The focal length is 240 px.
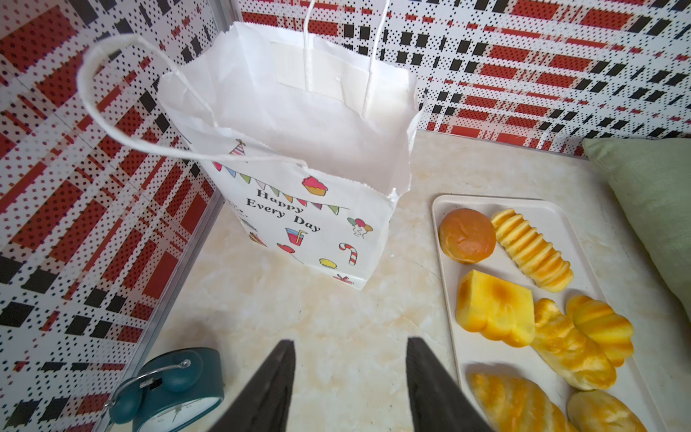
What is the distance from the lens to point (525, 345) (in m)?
0.332

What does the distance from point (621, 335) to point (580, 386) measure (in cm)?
9.5

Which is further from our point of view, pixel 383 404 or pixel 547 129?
pixel 547 129

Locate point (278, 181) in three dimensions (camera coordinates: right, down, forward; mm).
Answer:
(-59, -25, 201)

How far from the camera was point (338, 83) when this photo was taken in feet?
0.866

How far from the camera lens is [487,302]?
34.3 cm

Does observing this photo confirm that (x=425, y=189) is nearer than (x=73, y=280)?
No

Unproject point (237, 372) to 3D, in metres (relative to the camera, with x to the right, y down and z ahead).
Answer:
(-0.152, 0.202, 0.329)

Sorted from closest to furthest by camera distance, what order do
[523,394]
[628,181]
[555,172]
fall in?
[523,394]
[628,181]
[555,172]

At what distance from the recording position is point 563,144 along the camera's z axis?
60.1 cm

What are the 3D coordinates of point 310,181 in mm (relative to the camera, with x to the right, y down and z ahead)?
(-29, -22, 180)

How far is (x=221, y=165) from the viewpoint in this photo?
222 mm

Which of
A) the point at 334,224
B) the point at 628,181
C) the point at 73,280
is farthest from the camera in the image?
the point at 628,181

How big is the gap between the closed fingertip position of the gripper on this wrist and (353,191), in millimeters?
101

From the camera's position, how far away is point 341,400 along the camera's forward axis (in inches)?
12.64

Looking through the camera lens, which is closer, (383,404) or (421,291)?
(383,404)

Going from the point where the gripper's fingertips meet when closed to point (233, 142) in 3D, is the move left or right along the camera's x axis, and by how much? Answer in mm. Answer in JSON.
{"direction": "left", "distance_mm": 87}

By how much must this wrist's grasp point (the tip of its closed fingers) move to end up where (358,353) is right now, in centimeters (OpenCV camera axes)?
(1.4, 13.8, 25.3)

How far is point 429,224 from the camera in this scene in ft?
1.505

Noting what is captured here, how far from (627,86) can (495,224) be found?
0.378 m

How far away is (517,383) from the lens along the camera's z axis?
12.31 inches

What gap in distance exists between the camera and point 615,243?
0.463 metres

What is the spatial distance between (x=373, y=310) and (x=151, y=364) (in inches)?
10.88

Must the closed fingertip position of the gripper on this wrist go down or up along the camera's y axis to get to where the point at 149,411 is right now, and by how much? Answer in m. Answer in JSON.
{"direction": "down", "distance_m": 0.132}

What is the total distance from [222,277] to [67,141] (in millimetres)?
233

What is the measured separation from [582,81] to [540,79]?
0.077 m

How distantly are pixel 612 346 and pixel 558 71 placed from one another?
1.486 feet
